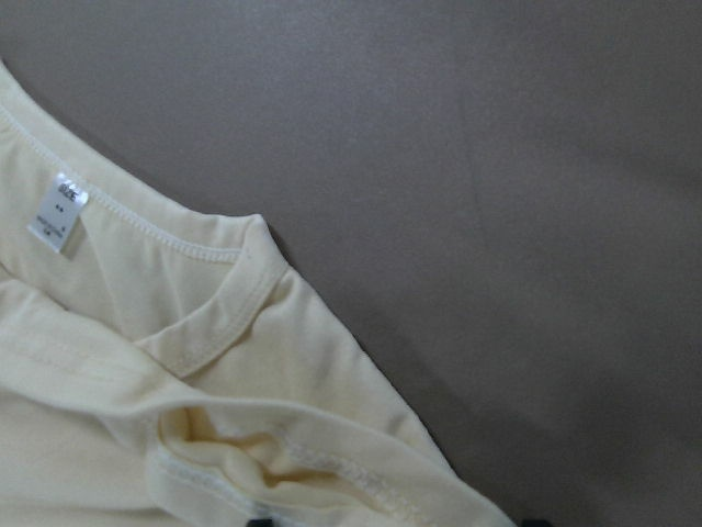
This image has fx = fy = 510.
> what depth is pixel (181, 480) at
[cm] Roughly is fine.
Approximately 16 cm.
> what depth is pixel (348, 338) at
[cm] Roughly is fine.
Approximately 16 cm.
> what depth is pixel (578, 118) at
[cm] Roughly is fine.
Approximately 15 cm.
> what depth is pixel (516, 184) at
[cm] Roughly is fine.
Approximately 15 cm.
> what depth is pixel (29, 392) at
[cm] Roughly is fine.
Approximately 17 cm.
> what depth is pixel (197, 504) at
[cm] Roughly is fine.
Approximately 16 cm.
